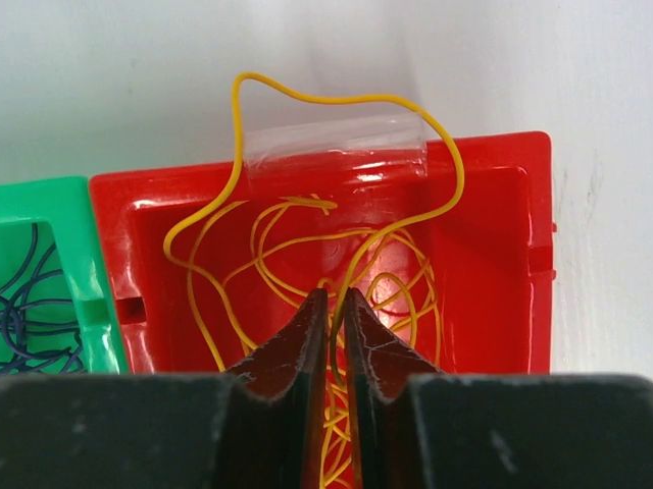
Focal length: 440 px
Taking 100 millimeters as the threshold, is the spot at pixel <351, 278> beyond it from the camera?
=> Yes
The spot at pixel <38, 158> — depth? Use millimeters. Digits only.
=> 179
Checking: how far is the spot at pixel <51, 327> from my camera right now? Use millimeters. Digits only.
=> 185
